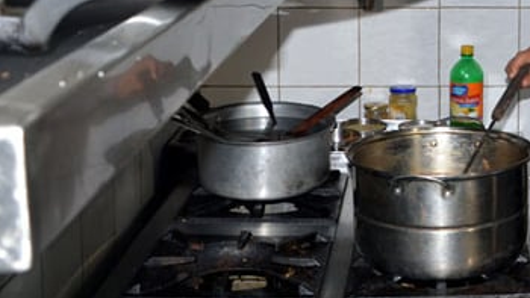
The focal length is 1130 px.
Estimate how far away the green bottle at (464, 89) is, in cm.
276.2
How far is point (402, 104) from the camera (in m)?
2.811
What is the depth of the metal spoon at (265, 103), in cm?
240.2
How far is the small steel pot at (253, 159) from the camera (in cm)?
216.8
